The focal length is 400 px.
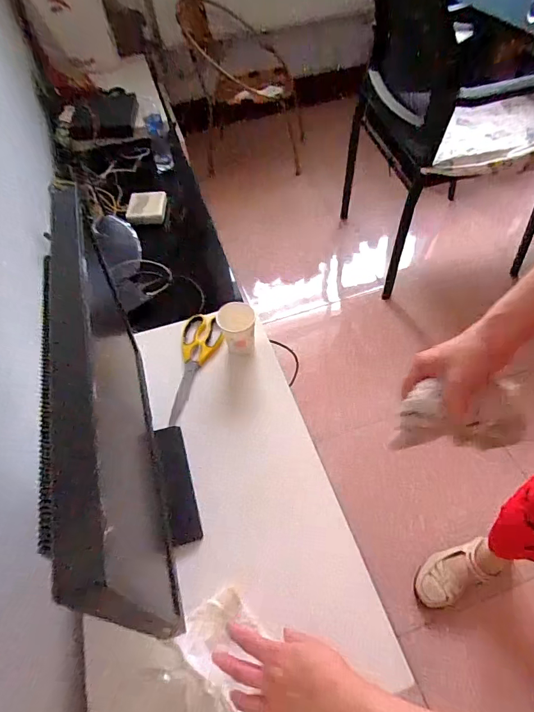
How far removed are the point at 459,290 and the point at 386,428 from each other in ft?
3.887

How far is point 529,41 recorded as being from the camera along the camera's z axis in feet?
4.382

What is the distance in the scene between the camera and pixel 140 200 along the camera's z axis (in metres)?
1.330

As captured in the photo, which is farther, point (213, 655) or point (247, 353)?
point (247, 353)

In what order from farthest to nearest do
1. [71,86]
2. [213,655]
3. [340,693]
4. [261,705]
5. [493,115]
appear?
[71,86] > [493,115] > [213,655] > [261,705] > [340,693]

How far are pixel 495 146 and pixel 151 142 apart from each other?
1.160 metres

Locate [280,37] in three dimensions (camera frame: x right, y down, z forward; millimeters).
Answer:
(56, -1279, 1731)

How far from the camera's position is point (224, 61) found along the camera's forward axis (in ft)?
6.406

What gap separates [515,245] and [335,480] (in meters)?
1.541

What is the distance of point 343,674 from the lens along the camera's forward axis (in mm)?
358

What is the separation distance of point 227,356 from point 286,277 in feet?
6.405

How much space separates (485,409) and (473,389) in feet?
0.086

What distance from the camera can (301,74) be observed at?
76.86 inches

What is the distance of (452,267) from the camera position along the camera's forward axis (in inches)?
82.00

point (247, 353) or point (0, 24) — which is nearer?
point (247, 353)

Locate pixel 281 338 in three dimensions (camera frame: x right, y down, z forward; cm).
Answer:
(5.6, -6.1, 152.2)

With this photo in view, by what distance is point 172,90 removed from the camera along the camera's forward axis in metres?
2.090

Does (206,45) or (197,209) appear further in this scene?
(206,45)

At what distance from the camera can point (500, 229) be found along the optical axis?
1893mm

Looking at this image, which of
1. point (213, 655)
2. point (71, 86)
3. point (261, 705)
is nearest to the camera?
point (261, 705)

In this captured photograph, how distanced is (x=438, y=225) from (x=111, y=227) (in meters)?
1.460

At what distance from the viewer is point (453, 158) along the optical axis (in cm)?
115.8

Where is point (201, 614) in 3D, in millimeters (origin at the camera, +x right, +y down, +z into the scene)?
(-87, 343, 509)
